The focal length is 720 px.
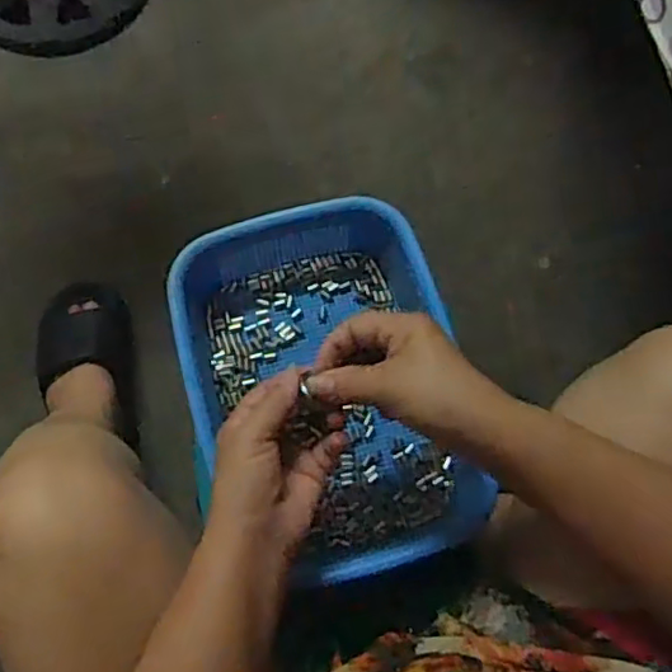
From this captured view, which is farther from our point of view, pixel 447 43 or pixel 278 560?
pixel 447 43

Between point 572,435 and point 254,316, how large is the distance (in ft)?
0.995

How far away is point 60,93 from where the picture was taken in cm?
99.4

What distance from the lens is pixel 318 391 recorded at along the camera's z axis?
0.468 meters

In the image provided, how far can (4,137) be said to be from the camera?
988mm

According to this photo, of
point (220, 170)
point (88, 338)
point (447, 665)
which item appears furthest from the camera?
point (220, 170)

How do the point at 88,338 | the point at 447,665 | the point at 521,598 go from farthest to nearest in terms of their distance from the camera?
the point at 88,338 → the point at 521,598 → the point at 447,665

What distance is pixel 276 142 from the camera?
963 millimetres

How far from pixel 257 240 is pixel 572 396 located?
29.8cm

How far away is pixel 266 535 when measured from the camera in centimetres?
43.6

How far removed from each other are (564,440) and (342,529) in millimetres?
225

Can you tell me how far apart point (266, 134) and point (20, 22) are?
39.7cm

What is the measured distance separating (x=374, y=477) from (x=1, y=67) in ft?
2.690

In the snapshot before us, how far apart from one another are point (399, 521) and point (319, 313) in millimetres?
190

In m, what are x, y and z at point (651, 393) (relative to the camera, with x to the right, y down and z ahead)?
(0.204, 0.038, 0.482)

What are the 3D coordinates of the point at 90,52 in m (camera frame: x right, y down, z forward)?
(-0.347, -0.400, 1.003)

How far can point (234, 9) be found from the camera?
1.059 meters

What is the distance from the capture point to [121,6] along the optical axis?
3.361 ft

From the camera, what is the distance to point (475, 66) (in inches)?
39.85

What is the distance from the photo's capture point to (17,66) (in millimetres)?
1004

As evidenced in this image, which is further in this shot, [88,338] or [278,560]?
[88,338]

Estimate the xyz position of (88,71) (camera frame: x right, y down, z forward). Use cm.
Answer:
(-35.1, -37.3, 100.3)

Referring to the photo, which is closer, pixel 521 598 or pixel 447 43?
pixel 521 598
